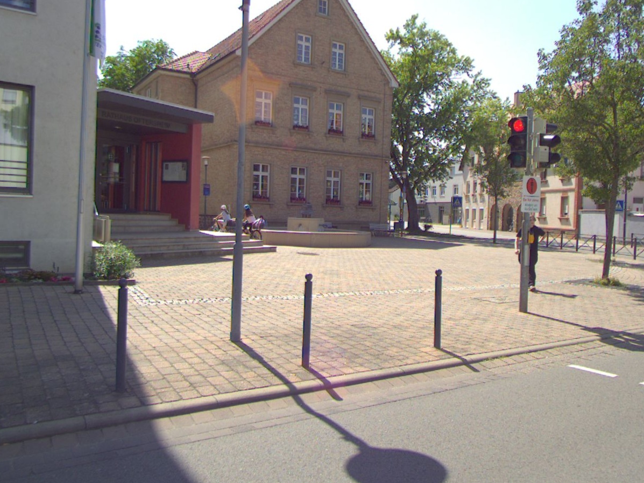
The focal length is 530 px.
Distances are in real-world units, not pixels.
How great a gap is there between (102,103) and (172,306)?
960cm

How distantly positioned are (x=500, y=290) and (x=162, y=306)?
671 centimetres

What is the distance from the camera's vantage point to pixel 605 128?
13.0 meters

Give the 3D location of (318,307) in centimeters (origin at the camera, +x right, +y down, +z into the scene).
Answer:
(-6, 98, 819)

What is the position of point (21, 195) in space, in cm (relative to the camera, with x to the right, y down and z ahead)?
(-555, -82, 962)

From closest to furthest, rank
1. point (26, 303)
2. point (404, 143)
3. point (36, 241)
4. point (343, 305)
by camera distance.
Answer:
point (26, 303), point (343, 305), point (36, 241), point (404, 143)

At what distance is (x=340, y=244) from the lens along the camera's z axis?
21.4m

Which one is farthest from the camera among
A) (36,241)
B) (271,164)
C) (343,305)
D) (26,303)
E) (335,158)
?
(335,158)

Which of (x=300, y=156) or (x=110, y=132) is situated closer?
(x=110, y=132)

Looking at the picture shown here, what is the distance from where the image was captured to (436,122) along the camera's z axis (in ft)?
130

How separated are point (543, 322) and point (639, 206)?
4351 cm

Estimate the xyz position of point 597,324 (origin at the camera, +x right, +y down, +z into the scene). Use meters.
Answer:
(4.02, 1.15, 7.90)

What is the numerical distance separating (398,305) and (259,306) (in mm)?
2233

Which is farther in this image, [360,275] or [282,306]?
[360,275]

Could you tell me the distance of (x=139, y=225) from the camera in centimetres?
1643

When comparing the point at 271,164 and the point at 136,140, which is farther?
the point at 271,164

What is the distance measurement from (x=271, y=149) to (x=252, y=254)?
54.4 feet

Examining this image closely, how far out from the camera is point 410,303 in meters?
8.92

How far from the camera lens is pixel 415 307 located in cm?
852

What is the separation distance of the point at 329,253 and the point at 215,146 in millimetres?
17182

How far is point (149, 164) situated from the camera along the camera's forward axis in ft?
60.9

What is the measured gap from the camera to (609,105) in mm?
13114

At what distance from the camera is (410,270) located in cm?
1352
